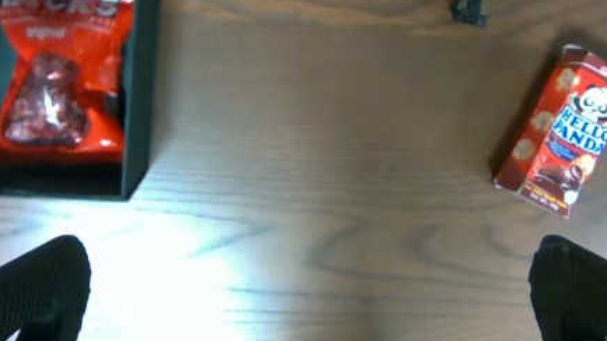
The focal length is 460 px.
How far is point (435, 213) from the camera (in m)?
0.435
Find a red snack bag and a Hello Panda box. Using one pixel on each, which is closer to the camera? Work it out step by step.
Red snack bag: at (62, 3), depth ≈ 32.1 cm
Hello Panda box: at (561, 143), depth ≈ 40.3 cm
Comparison: 32.1 < 40.3
Answer: red snack bag
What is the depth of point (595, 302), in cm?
7.5
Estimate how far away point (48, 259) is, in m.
0.082
